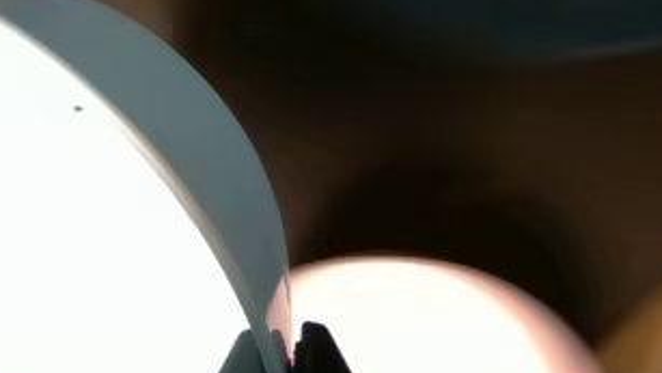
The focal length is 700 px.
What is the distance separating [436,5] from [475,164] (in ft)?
0.191

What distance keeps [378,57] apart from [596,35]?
0.076m

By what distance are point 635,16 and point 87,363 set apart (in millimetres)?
210

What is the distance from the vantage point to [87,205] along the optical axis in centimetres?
13.5

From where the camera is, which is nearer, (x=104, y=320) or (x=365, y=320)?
(x=104, y=320)

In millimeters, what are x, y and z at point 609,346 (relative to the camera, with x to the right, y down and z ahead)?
(99, 56, 265)

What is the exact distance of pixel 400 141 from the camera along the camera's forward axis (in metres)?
0.253

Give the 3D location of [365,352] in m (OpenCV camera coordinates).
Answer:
(0.012, 0.060, 0.264)

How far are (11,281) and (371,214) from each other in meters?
0.140

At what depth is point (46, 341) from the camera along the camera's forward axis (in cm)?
14.7

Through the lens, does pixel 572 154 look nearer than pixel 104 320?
No

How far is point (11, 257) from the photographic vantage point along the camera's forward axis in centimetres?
14.1

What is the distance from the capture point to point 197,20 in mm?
245

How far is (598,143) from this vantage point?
0.835ft

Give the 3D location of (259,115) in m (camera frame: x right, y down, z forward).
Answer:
(-0.026, -0.026, 0.251)

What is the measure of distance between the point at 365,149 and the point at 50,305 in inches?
5.33

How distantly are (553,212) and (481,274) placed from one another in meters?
0.034

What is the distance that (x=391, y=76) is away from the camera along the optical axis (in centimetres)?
24.9

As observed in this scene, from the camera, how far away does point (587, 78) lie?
0.823 ft

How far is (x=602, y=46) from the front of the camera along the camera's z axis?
0.249 metres

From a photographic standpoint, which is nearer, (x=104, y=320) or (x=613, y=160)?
(x=104, y=320)
